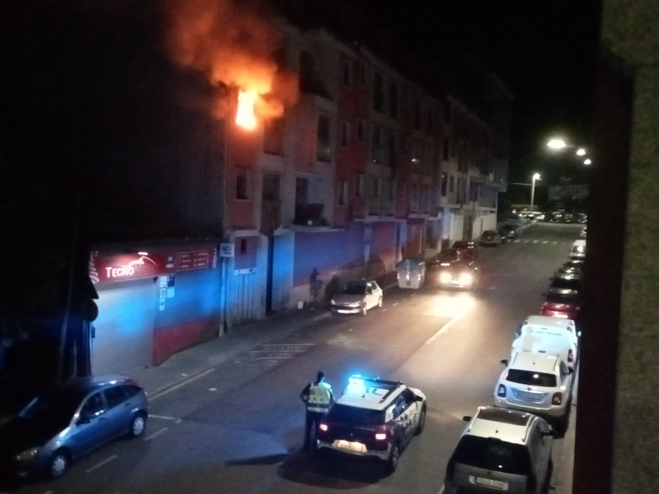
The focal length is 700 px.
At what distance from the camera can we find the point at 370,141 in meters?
34.6

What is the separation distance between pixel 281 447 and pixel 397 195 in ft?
89.6

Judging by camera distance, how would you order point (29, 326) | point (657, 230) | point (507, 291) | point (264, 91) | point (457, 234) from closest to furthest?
point (657, 230), point (29, 326), point (264, 91), point (507, 291), point (457, 234)

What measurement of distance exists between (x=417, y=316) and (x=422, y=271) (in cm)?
721

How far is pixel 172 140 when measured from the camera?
71.0 feet

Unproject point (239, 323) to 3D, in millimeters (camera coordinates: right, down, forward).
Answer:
(-3105, 2615, 24000)

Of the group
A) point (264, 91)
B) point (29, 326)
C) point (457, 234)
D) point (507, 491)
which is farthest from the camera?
point (457, 234)

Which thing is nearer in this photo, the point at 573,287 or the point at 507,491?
the point at 507,491

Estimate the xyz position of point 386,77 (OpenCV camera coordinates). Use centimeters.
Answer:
(299, -896, 3688)

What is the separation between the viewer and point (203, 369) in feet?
61.3

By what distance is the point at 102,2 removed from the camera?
20.0m

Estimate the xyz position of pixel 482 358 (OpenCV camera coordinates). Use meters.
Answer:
(4.44, 3.24, 20.34)

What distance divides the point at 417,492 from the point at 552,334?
24.9 feet

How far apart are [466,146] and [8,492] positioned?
155 feet

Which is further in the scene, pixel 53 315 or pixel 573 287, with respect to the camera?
pixel 573 287

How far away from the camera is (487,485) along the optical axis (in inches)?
400

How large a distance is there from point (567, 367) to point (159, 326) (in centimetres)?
1073

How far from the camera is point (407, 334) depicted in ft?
76.4

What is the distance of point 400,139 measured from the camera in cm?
3956

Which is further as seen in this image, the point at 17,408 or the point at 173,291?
the point at 173,291

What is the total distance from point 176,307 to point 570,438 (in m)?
11.3

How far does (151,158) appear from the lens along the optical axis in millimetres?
21125

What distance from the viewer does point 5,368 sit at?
15.8m
